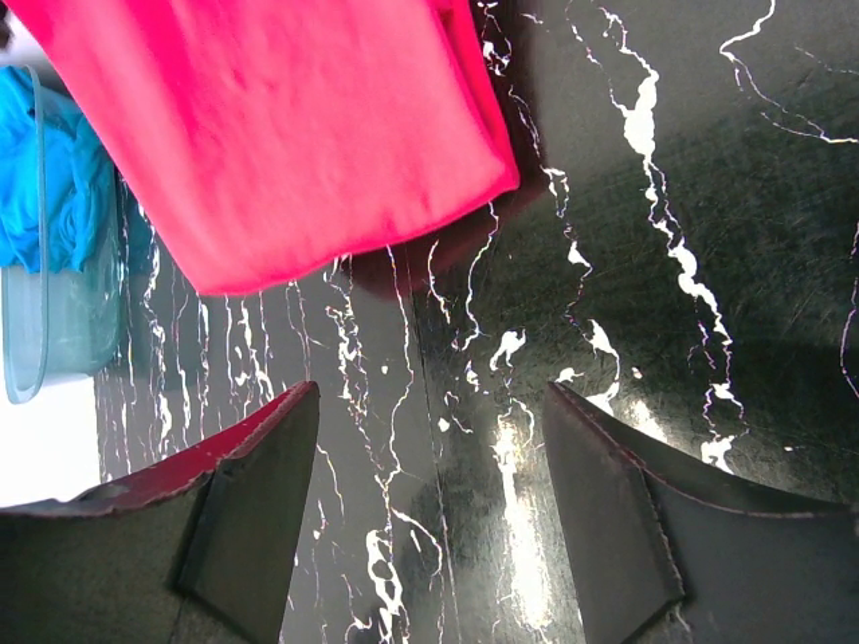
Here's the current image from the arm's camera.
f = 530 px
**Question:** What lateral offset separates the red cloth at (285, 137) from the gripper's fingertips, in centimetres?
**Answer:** 6.3 centimetres to the left, roughly.

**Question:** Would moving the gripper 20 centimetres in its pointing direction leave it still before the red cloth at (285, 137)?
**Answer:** no

